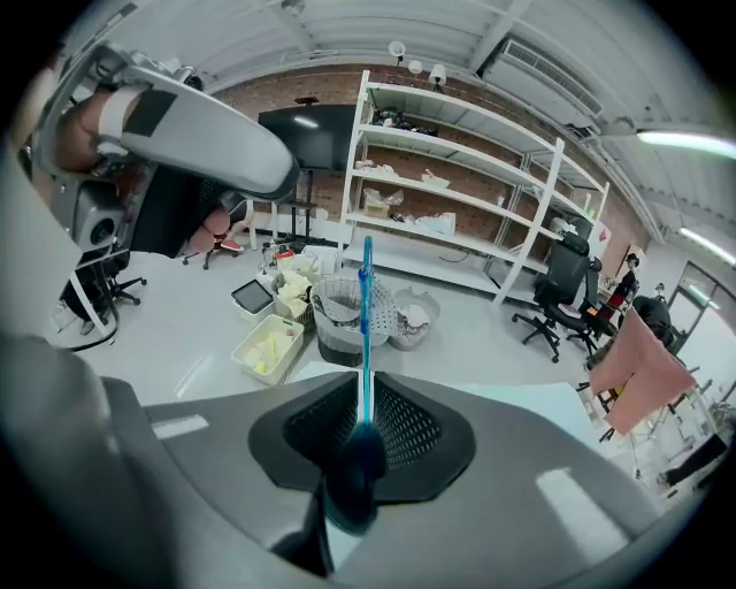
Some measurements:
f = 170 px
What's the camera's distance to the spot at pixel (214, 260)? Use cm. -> Somewhere near 156.3 centimetres.
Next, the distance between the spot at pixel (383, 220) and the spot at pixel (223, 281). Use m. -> 1.614 metres or so.
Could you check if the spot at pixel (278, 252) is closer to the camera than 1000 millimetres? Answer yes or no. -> No.
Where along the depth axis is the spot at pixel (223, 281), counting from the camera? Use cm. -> It's roughly 132.5 centimetres from the lens.
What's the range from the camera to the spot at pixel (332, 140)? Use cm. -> Roughly 138.6 centimetres.
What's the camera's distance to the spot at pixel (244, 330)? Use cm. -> It's about 97.2 centimetres away.
